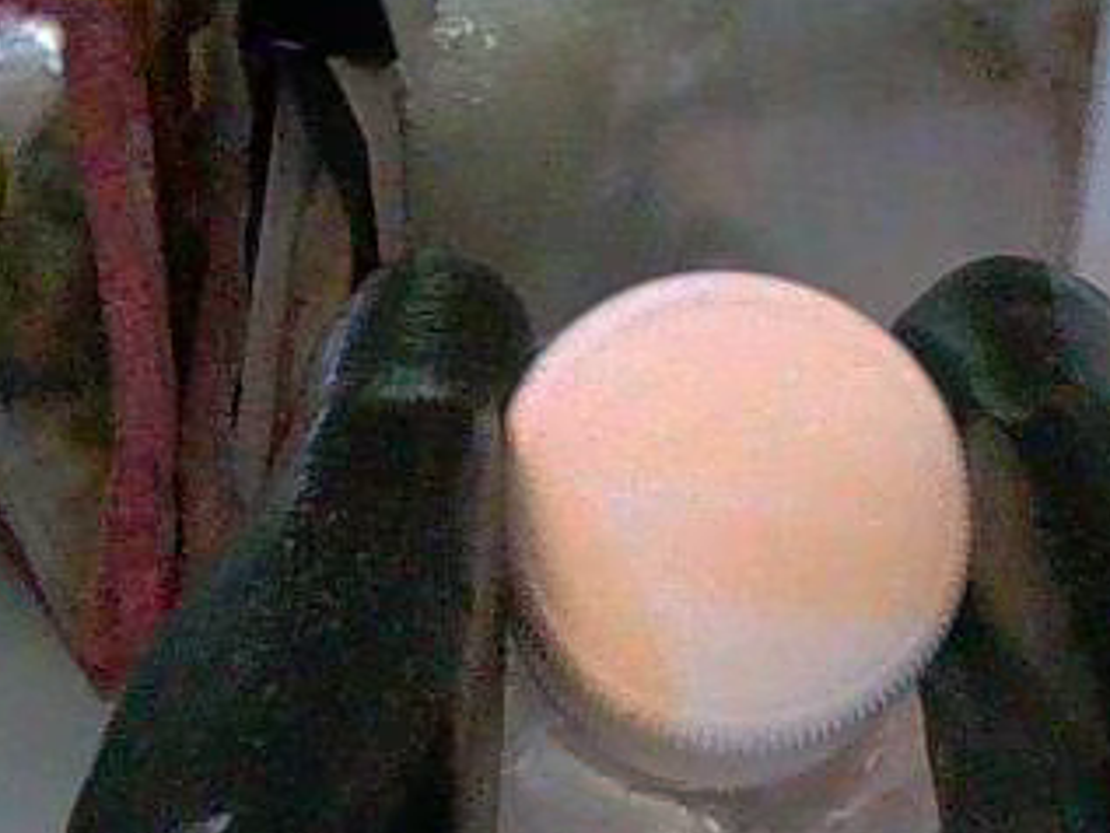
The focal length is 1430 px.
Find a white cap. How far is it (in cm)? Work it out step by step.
Pixel: (737, 474)
Endpoints: (732, 273), (748, 780)
Apparent size = √((748 − 732)² + (780 − 273)²) = 507 px
Physical size ≈ 3.0 cm
Depth = focal length × physical size / apparent size = 1430 × 3.0 / 507 = 8.5 cm
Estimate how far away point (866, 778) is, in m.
0.097
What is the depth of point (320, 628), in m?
0.063
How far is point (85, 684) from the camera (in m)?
0.347
